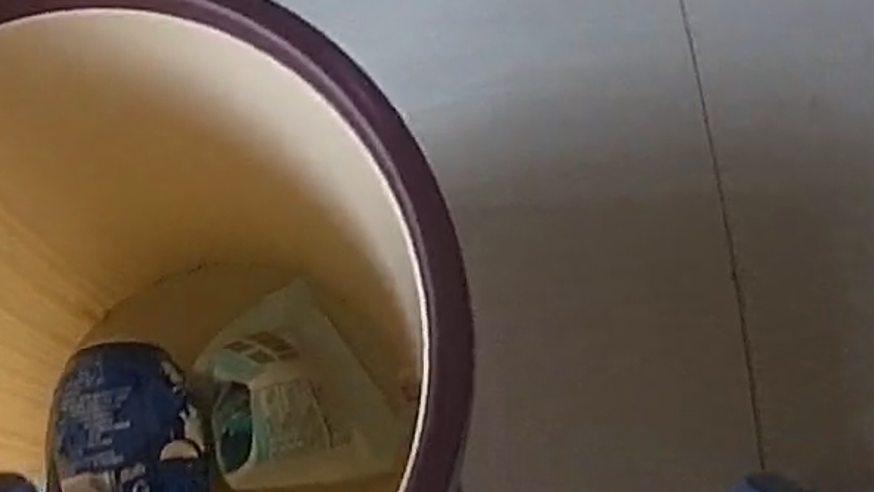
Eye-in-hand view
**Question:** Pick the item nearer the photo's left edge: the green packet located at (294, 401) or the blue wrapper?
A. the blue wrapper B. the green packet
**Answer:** A. the blue wrapper

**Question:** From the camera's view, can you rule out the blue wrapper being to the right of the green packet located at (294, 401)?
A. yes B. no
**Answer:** A. yes

